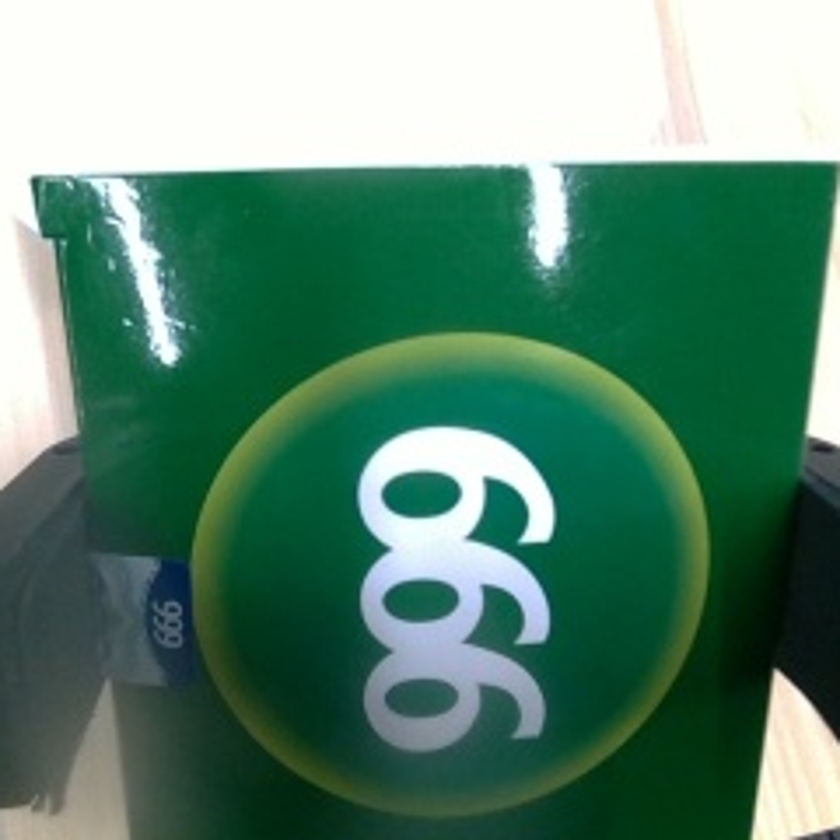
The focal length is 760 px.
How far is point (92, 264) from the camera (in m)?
0.075
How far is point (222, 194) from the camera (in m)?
0.072
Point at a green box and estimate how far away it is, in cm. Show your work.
Location: (442, 376)
Endpoints: (92, 500), (789, 500)
Apparent size = 789 - 92 = 697 px
True size ≈ 7.5 cm
Depth = focal length * true size / apparent size = 760 * 7.5 / 697 = 8.2 cm
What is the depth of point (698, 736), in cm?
8.7
